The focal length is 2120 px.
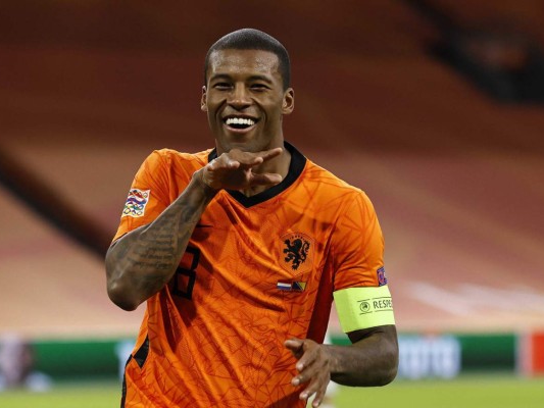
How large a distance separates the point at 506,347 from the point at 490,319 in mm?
2927

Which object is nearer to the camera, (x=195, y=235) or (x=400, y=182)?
(x=195, y=235)

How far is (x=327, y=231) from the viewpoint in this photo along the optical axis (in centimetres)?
632

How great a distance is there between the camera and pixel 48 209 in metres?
25.4

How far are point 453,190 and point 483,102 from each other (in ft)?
4.54

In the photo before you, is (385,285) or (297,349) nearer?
(297,349)

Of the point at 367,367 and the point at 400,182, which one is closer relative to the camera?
the point at 367,367

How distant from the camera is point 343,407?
18.4 m

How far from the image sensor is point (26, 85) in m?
25.6

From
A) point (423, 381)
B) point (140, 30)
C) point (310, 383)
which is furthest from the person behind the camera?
point (140, 30)

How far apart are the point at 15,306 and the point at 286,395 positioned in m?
18.1

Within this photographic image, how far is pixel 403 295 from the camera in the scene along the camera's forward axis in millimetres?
25399

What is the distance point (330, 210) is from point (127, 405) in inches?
33.0

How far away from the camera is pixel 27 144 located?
2545cm

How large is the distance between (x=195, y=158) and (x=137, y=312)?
1833 cm

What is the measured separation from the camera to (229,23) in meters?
25.9

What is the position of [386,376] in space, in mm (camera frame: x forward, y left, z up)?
(6030, -325, -492)

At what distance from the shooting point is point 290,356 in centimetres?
619

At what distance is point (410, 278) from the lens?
25632 millimetres

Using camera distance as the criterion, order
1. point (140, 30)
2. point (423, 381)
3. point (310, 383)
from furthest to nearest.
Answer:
point (140, 30)
point (423, 381)
point (310, 383)

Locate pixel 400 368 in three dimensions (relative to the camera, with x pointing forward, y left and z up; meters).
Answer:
(21.57, -1.31, -1.68)

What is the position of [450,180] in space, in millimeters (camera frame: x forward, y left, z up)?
(26895, -2266, 304)

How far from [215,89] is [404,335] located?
15.3 metres
